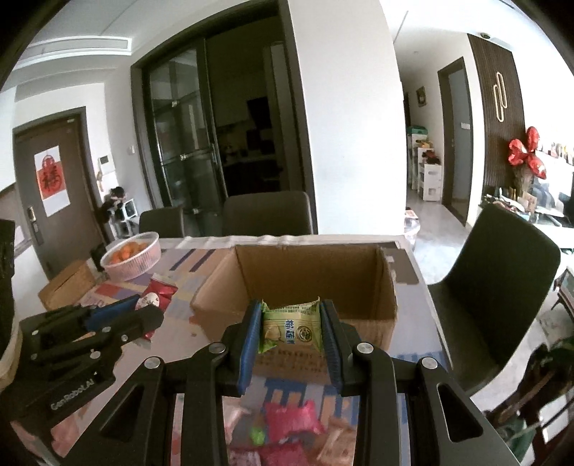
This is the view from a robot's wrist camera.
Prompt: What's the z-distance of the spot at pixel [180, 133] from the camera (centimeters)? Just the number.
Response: 153.9

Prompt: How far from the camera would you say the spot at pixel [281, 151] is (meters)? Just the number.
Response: 1.560

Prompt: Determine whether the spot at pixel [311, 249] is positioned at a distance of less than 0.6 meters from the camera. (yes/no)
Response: Yes.

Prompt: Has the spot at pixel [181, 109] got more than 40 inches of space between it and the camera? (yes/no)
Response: Yes.

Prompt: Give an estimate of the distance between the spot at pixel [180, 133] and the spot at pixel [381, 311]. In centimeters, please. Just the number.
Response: 195.8

